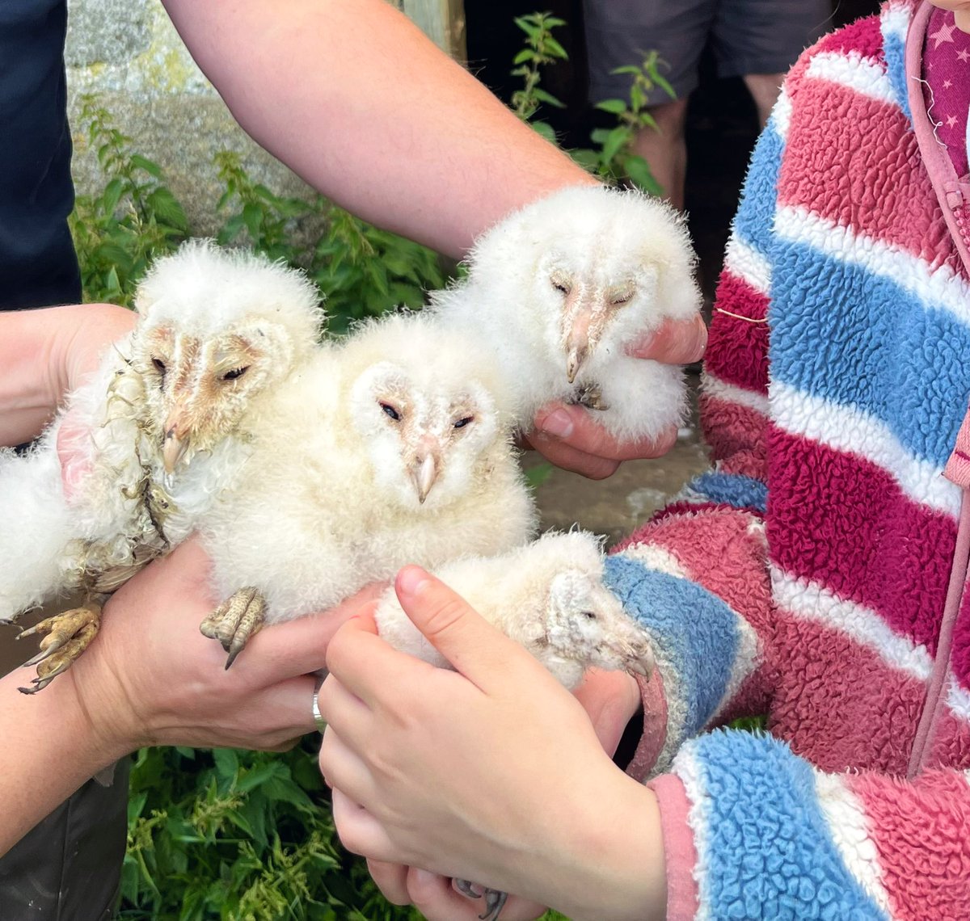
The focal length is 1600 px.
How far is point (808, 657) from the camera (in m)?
0.629
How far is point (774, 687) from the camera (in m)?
0.648
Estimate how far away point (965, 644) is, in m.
0.559
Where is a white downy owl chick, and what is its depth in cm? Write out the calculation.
Position in the image: (367, 478)
Edge pixels: (204, 624), (495, 370)
Apparent size = sqrt((495 - 204)^2 + (624 - 370)^2) = 386 px
Physical size: about 14.0 cm
Depth = focal length * physical size / apparent size = 1600 * 14.0 / 386 = 58.0 cm
